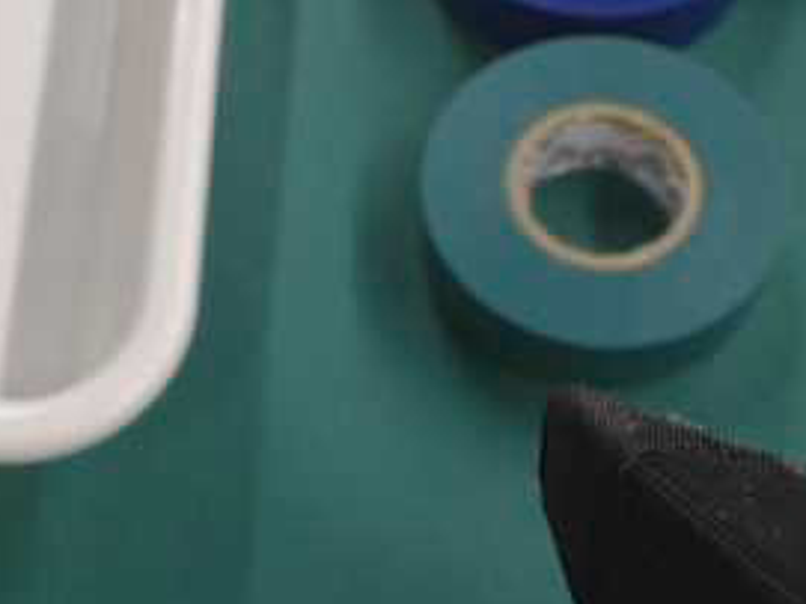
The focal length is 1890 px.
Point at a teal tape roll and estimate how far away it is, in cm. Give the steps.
Pixel: (548, 111)
Opposite edges: (423, 197), (786, 197)
Span in the image = 786 − 423 = 363 px
Real span ≈ 7.0 cm
Distance from the camera = focal length × real span ÷ span in the image = 1890 × 7.0 ÷ 363 = 36.4 cm
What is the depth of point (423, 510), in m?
0.364
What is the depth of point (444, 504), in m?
0.365
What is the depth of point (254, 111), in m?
0.407
